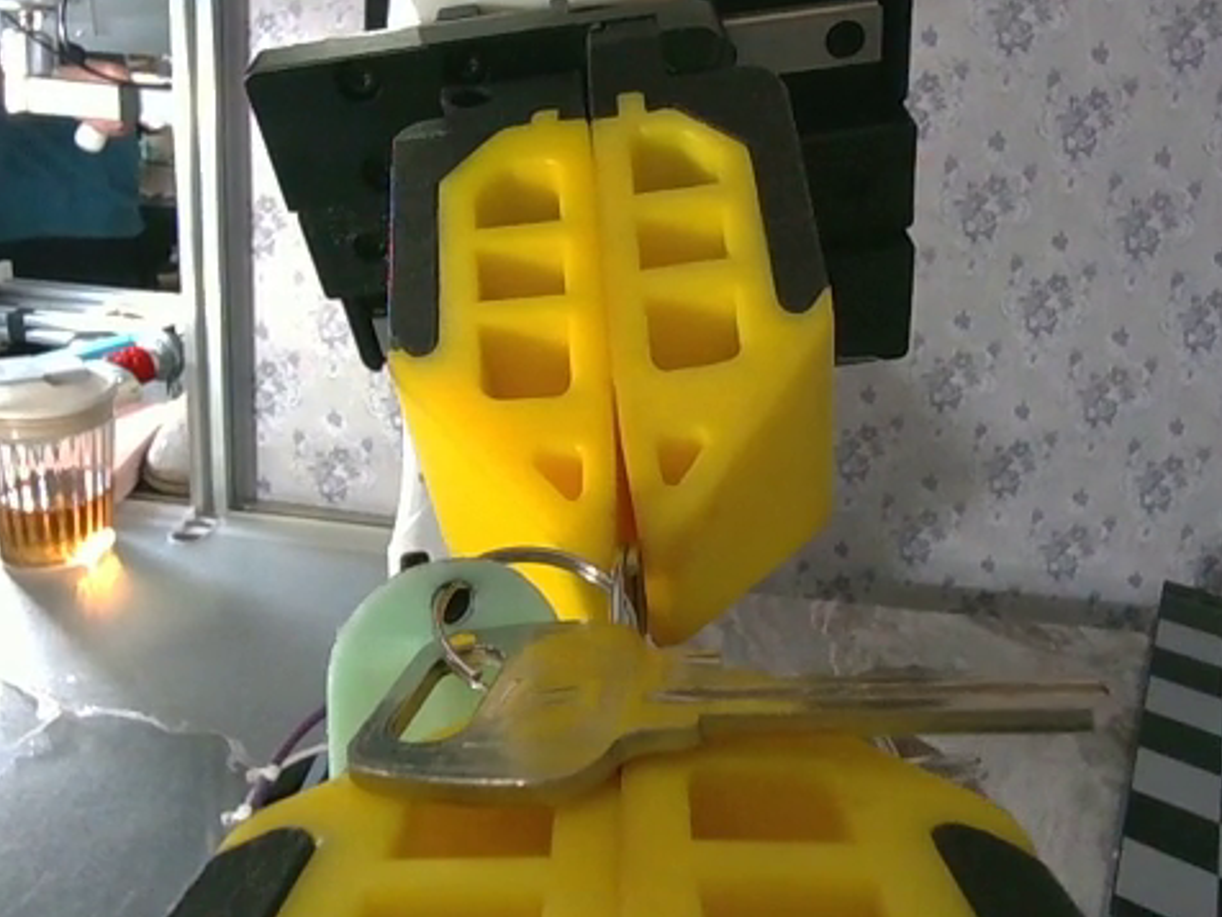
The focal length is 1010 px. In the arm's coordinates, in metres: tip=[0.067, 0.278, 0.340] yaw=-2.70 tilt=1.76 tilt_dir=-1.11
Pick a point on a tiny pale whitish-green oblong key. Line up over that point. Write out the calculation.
Tiny pale whitish-green oblong key: pixel (586, 697)
Going straight down, the gripper lands: below the image
Gap right in the image ≈ -0.003 m
Gap up in the image ≈ -0.009 m (measured parallel to the ground, though from here the point appears above the landing spot)
Image right, in the arm's axes = (cos(yaw), sin(yaw)) = (cos(-2.70), sin(-2.70)) = (-0.904, -0.427)
Image up, in the arm's axes = (-sin(yaw), cos(yaw)) = (0.427, -0.904)
Move = gap right · image right + gap up · image up = -0.003 · (-0.904, -0.427) + (-0.009) · (0.427, -0.904) = (-0.001, 0.009) m
Target = tip + move = (0.067, 0.278) + (-0.001, 0.009) = (0.066, 0.287) m
Length of the move = √((-0.001)² + 0.009²) = 0.009 m
Lined up before moving (within 0.02 m)? 0.009 < 0.02, so yes
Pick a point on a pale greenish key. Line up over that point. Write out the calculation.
Pale greenish key: pixel (489, 581)
Going straight down, the gripper lands: below the image
Gap right in the image ≈ -0.014 m
Gap up in the image ≈ 0.019 m
Image right, in the arm's axes = (cos(yaw), sin(yaw)) = (cos(-2.70), sin(-2.70)) = (-0.904, -0.427)
Image up, in the arm's axes = (-sin(yaw), cos(yaw)) = (0.427, -0.904)
Move = gap right · image right + gap up · image up = -0.014 · (-0.904, -0.427) + 0.019 · (0.427, -0.904) = (0.021, -0.011) m
Target = tip + move = (0.067, 0.278) + (0.021, -0.011) = (0.088, 0.267) m
Length of the move = √(0.021² + (-0.011)²) = 0.024 m
Lined up before moving (within 0.02 m)? 0.024 ≥ 0.02, so no
